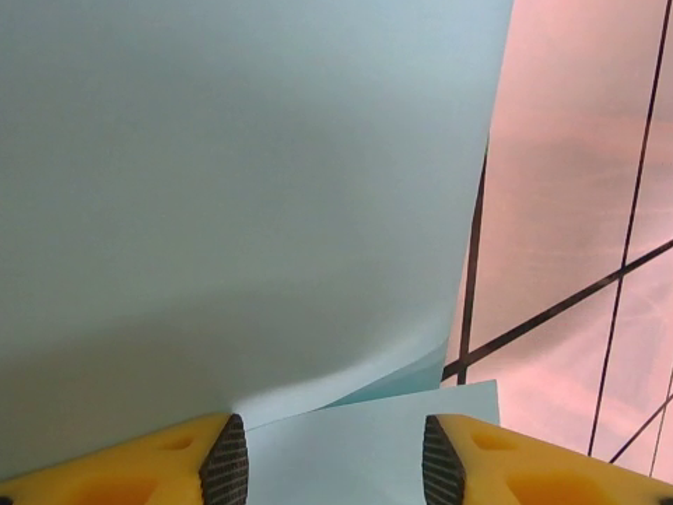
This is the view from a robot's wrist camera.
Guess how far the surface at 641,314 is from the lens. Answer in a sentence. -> The distance between the lens and the surface at 641,314 is 23.4 cm.
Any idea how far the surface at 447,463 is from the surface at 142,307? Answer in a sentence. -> The actual distance between the surface at 447,463 and the surface at 142,307 is close to 4.8 cm.
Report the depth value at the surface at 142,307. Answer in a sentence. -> Seen from the camera, the surface at 142,307 lies at a depth of 7.7 cm.
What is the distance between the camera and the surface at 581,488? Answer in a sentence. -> The z-distance from the camera to the surface at 581,488 is 7.0 cm.
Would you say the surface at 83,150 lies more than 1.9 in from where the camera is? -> yes
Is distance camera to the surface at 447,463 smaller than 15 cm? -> yes
